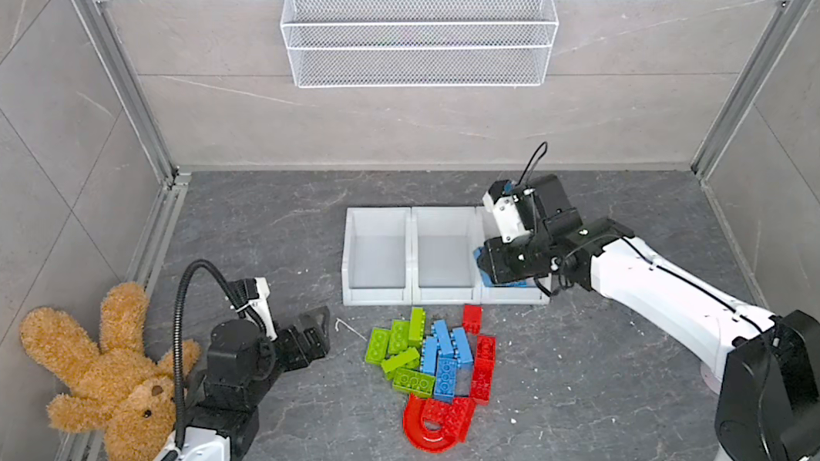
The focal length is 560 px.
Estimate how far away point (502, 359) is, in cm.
94.9
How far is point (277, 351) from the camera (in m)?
0.77
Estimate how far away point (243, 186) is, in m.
1.21
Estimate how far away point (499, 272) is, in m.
0.80
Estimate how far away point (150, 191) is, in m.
1.25
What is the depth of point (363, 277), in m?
1.06
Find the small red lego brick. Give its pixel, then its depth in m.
(472, 315), 0.983 m
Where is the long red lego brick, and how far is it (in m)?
(485, 354), 0.920 m
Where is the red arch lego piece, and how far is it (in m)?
(438, 442), 0.862 m
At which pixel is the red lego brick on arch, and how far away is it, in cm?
(457, 415), 85.7 cm
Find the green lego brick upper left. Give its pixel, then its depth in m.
(378, 339), 0.970 m
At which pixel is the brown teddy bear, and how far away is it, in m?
(123, 395), 0.823 m
